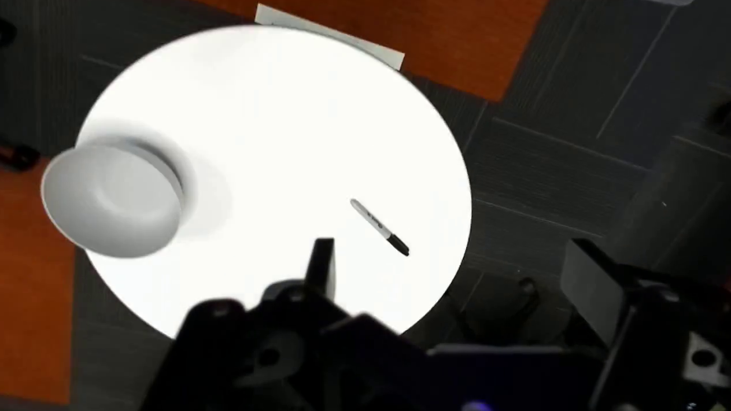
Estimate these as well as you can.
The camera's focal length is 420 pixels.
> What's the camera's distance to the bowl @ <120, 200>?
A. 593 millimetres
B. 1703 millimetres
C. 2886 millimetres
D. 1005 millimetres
A. 593 millimetres
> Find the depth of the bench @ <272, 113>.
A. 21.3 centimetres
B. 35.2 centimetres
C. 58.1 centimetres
C. 58.1 centimetres
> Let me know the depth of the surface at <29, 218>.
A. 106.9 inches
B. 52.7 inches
B. 52.7 inches
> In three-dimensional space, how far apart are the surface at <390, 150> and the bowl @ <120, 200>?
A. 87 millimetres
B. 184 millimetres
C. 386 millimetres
C. 386 millimetres
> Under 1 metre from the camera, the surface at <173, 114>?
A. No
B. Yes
B. Yes
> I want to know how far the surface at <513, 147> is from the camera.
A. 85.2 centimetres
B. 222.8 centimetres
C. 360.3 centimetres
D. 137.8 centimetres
D. 137.8 centimetres
